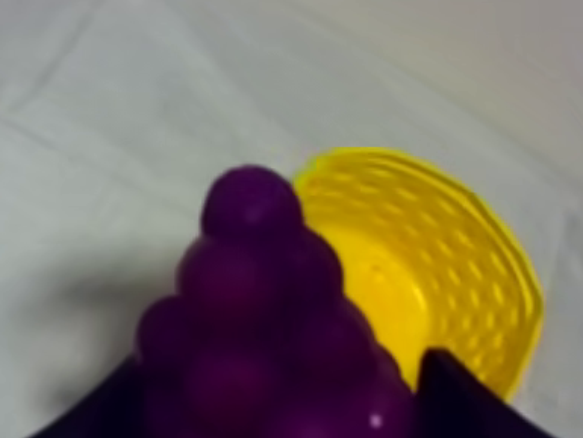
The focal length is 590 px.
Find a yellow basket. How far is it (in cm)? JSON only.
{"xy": [441, 285], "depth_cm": 40.6}
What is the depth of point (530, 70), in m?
0.445
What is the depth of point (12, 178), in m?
0.377
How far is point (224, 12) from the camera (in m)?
0.457
